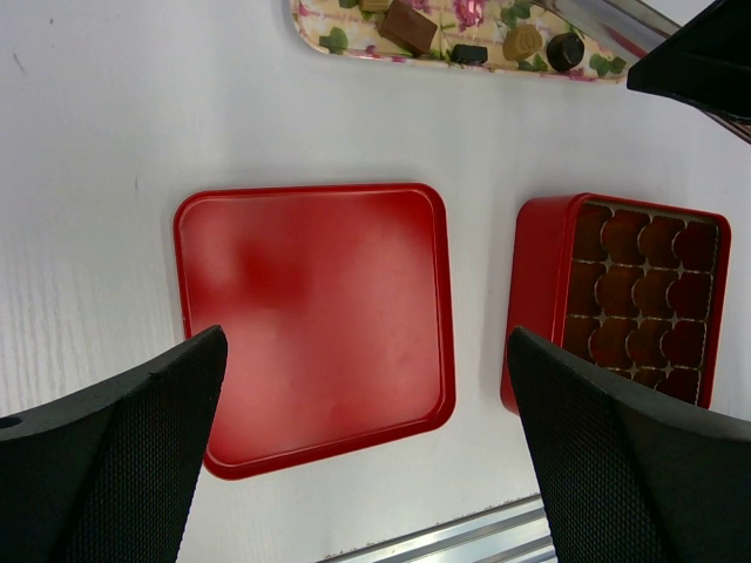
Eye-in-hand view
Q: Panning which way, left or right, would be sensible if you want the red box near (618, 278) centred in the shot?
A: right
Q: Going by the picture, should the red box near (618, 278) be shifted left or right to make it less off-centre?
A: left
